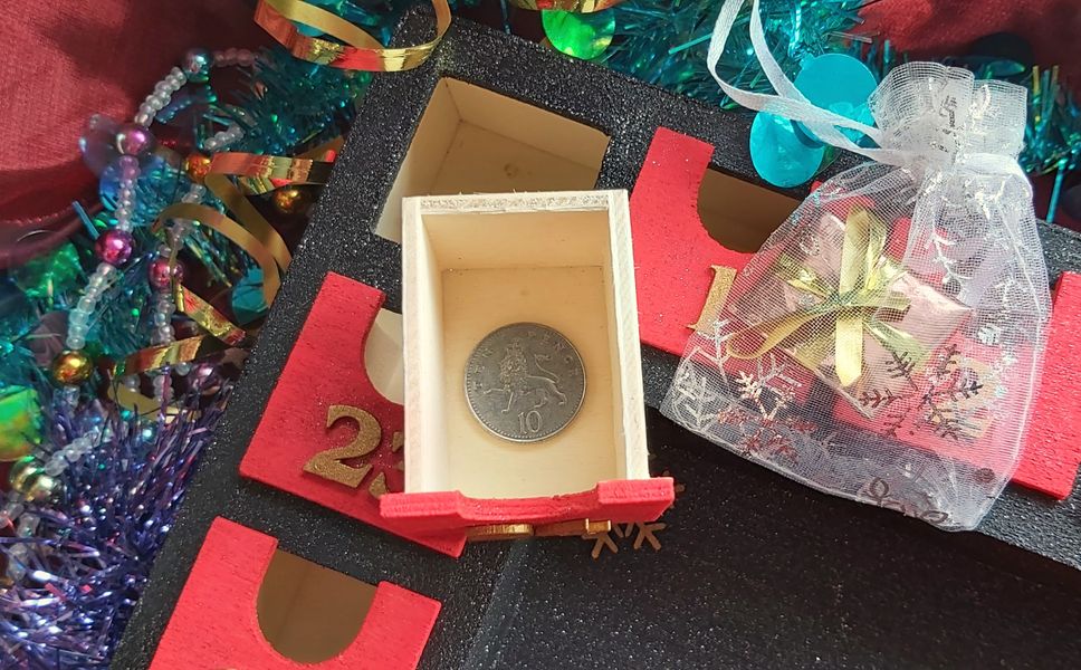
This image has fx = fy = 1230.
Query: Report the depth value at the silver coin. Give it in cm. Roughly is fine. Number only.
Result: 27
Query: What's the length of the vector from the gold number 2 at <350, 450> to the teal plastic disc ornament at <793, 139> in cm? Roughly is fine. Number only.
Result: 11
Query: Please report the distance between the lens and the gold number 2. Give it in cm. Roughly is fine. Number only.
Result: 24
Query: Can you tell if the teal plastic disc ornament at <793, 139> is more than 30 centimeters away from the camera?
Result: no
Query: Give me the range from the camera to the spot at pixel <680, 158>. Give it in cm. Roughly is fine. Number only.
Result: 25
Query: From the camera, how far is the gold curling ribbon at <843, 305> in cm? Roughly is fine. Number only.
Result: 23
